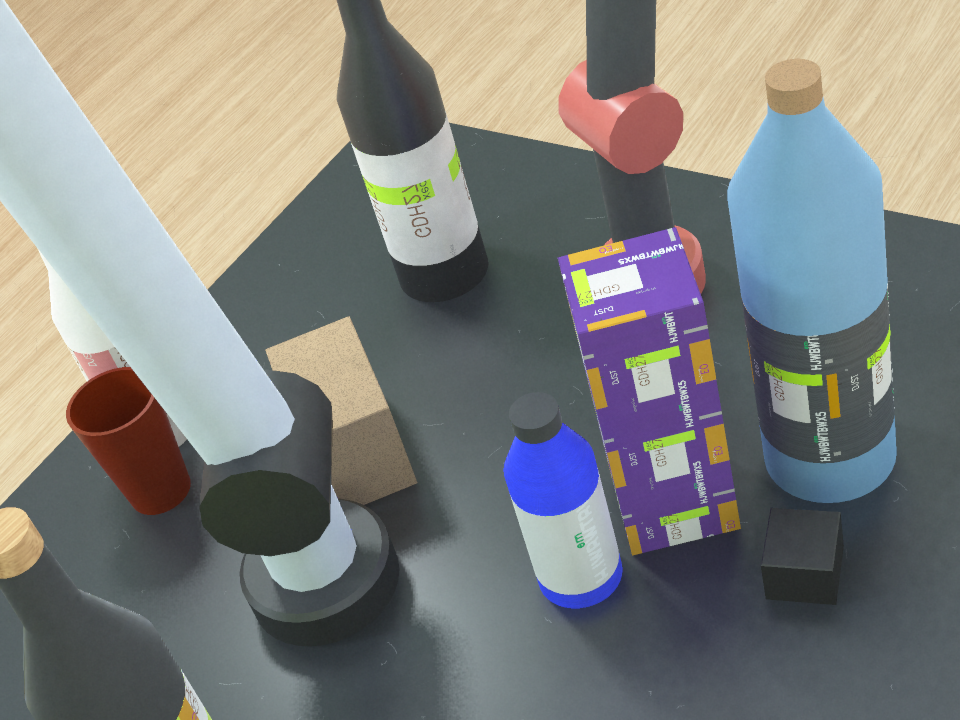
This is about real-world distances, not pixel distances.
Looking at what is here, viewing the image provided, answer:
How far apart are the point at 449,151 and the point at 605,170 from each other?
134 millimetres

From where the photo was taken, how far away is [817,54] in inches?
97.07

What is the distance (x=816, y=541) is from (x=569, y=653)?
0.559 ft

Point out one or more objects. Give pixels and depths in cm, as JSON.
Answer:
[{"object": "bottle", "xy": [815, 294], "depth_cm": 89.1}]

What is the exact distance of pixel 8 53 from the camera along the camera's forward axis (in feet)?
2.456

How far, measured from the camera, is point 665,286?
0.896 metres

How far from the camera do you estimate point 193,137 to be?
269.8cm

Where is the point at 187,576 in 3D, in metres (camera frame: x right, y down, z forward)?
(-0.208, 0.154, 1.099)

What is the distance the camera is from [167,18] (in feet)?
9.922

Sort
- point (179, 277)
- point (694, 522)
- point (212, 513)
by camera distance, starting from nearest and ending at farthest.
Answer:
point (179, 277)
point (212, 513)
point (694, 522)

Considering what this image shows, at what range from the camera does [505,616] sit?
1.012 metres

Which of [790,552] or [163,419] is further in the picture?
[163,419]

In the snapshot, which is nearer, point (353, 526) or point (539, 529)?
point (539, 529)

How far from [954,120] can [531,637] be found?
1.536 metres

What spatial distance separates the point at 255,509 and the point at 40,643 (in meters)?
0.196

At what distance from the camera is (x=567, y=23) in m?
2.693

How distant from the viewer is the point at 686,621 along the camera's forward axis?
978 millimetres

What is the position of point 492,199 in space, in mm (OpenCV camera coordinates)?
(11, -139, 1332)
